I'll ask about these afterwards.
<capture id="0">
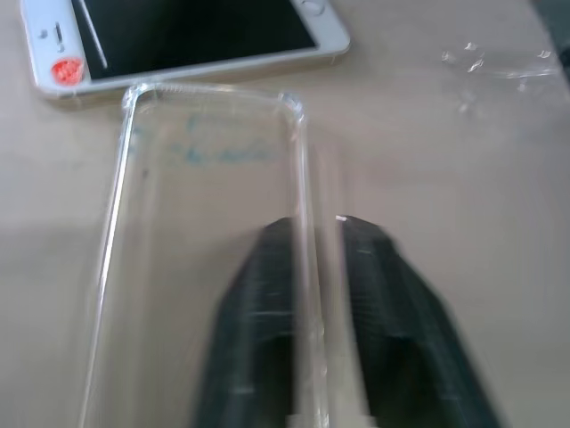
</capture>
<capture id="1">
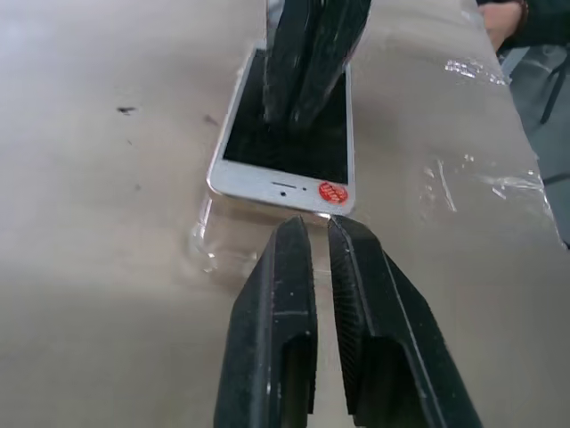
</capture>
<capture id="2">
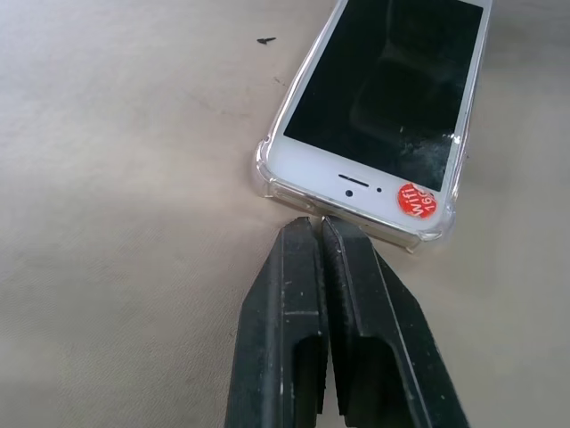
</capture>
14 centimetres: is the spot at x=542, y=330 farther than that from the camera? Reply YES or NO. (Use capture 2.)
NO.
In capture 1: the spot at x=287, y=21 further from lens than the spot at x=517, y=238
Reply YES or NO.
NO.
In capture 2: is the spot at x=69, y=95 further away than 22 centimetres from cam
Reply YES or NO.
NO.
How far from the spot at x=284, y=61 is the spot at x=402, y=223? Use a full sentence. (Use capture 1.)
Measured point to point, the spot at x=402, y=223 and the spot at x=284, y=61 are 8.1 centimetres apart.
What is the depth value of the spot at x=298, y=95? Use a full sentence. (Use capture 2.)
The camera depth at the spot at x=298, y=95 is 11.2 centimetres.
